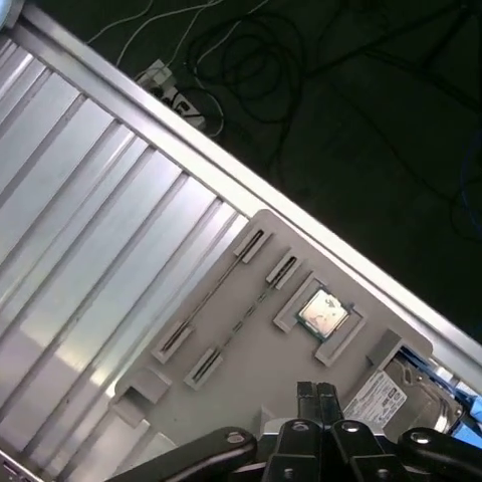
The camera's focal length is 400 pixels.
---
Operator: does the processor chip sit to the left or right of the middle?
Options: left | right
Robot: right
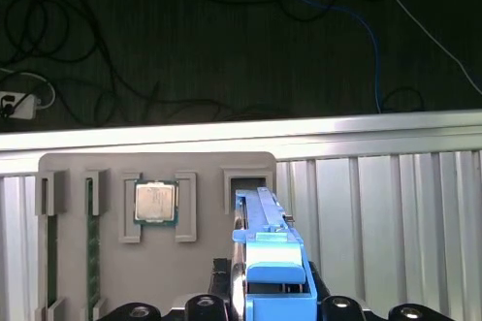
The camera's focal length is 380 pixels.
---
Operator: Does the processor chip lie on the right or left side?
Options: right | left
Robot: left
